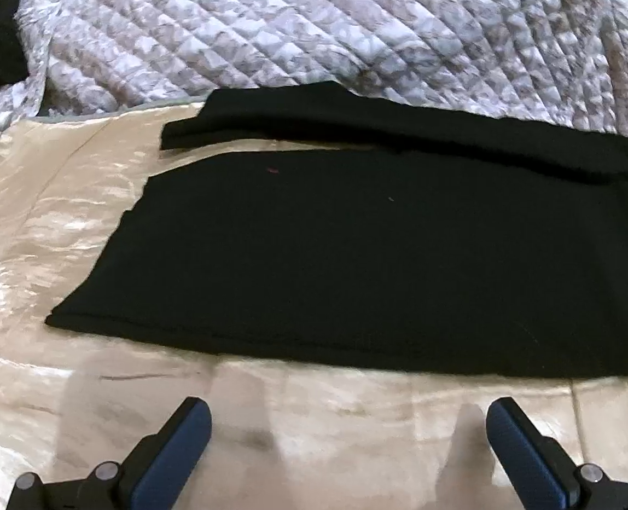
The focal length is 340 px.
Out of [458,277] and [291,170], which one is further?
[291,170]

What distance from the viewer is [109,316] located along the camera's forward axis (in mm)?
144

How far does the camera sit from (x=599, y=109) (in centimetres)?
34.3

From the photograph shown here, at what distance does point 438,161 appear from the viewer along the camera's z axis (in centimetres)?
22.9

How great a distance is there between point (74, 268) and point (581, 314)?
0.295 m

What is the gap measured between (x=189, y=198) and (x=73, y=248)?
0.316ft

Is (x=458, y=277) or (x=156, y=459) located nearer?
(x=156, y=459)

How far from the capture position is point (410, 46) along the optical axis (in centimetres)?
32.4

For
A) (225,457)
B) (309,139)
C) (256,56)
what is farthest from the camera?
(256,56)

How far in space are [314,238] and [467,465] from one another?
0.126 meters

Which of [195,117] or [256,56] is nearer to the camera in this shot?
[195,117]

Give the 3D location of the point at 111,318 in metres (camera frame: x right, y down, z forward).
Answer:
(-0.101, 0.027, 0.142)

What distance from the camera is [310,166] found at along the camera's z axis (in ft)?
0.742

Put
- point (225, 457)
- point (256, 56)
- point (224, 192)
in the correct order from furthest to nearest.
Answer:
point (256, 56) > point (224, 192) > point (225, 457)

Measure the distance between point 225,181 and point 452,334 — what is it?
0.170 meters

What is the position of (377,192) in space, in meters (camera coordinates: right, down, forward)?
(0.038, -0.038, 0.199)

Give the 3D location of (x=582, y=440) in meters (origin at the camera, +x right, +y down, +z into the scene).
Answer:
(0.109, 0.072, 0.088)

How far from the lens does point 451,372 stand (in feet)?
0.384

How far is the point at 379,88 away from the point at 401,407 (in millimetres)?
374

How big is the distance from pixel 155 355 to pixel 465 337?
0.433 ft

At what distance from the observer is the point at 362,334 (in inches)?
5.13

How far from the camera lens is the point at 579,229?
17.5cm

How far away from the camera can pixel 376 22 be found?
318 mm
